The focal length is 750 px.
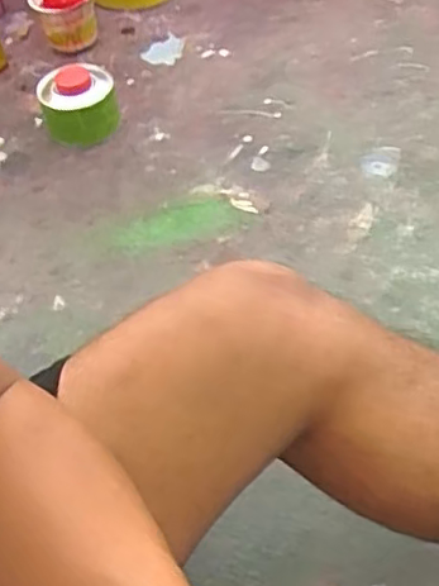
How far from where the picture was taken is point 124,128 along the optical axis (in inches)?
40.37

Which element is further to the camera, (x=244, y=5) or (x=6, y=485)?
(x=244, y=5)

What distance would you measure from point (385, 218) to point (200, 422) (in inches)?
19.10

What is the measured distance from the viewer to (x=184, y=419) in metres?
0.45

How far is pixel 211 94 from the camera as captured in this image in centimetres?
106.1

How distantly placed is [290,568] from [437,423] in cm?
21.6

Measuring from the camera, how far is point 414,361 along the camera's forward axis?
0.51m

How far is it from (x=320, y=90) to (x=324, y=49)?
0.10 m

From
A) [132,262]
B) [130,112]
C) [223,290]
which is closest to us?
[223,290]

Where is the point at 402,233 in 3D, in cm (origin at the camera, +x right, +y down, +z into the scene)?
(20.9, -6.8, 84.3)

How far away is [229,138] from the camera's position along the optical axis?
99.1 cm

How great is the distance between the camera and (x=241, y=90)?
1069mm

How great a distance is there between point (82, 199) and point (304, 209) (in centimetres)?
28.0

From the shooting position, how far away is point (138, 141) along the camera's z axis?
101.7 cm

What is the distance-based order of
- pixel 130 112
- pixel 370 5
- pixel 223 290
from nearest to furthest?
pixel 223 290 < pixel 130 112 < pixel 370 5

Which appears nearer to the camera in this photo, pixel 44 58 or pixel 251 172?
pixel 251 172

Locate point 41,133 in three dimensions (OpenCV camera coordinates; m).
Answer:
(-0.247, -0.221, 1.056)

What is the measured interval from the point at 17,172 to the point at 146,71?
257 millimetres

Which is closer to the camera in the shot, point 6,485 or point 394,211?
point 6,485

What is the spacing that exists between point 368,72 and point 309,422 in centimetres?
70.2

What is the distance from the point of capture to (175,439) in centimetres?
45.1

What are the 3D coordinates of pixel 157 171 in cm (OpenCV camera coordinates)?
(-8.0, -15.7, 97.6)

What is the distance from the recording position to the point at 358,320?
513 millimetres
